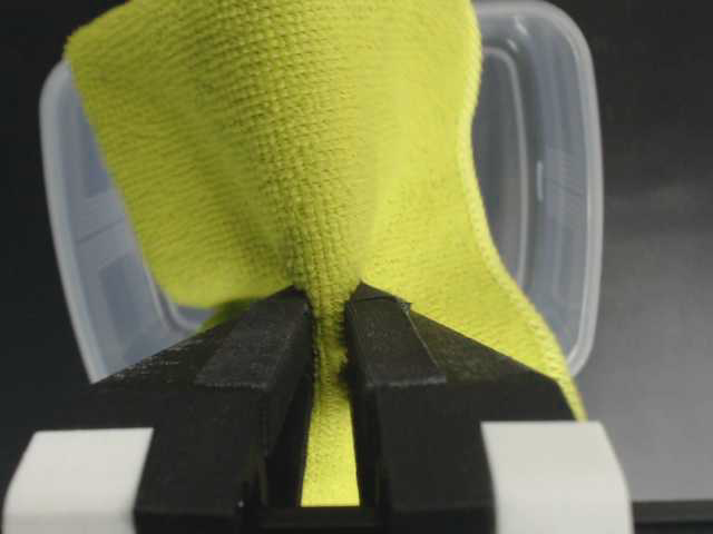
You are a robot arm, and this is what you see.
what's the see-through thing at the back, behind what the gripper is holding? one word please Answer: container
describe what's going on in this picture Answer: a black gripper with white parts at its edges is pinching a bright yellow cloth. the cloth hangs over a clear plastic container, hiding much of it. the surface underneath is dark.
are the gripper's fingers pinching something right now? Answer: yes, they are
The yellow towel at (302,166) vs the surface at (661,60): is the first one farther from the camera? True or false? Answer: False
